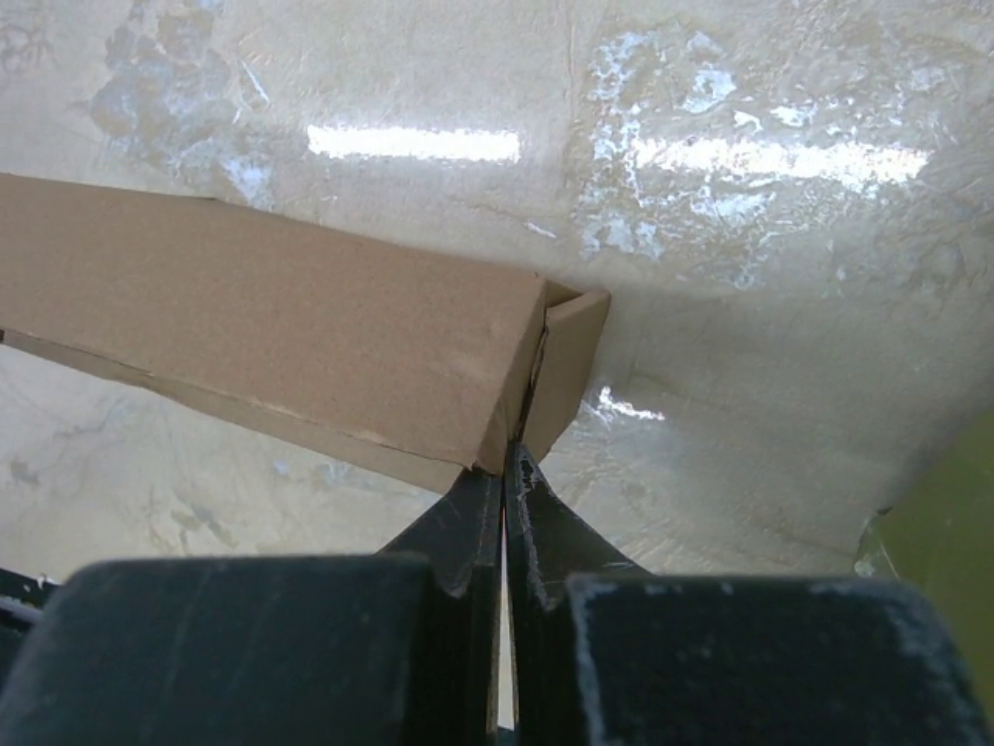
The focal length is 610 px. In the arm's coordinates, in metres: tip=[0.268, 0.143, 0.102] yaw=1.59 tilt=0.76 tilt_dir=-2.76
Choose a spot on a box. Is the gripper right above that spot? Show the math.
Box: pixel (389, 358)
Spot straight below the gripper: (581, 389)
Gap right in the image ≈ -0.016 m
Gap up in the image ≈ 0.027 m
Image right, in the arm's axes = (cos(yaw), sin(yaw)) = (cos(1.59), sin(1.59)) = (-0.019, 1.000)
Image up, in the arm's axes = (-sin(yaw), cos(yaw)) = (-1.000, -0.019)
Move = gap right × image right + gap up × image up = -0.016 × (-0.019, 1.000) + 0.027 × (-1.000, -0.019) = (-0.027, -0.017) m
Goal = tip + move = (0.268, 0.143) + (-0.027, -0.017) = (0.241, 0.126) m
Distance to move = √((-0.027)² + (-0.017)²) = 0.032 m
Lined up (within 0.02 m)? 0.032 ≥ 0.02, so no
